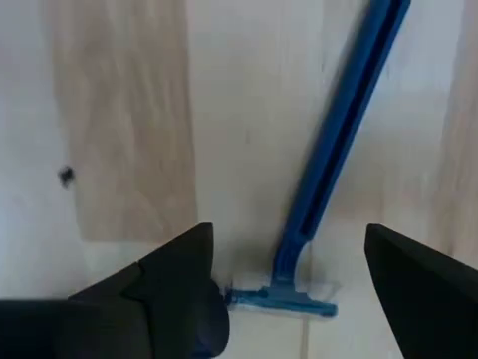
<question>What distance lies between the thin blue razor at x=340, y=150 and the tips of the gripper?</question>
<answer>34 mm</answer>
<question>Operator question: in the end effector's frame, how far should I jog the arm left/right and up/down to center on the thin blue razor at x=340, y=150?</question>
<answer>18 mm to the right, 27 mm up</answer>
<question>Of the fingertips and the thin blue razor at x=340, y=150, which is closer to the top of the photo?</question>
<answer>the thin blue razor at x=340, y=150</answer>
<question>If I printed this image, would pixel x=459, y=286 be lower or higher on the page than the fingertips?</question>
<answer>lower</answer>
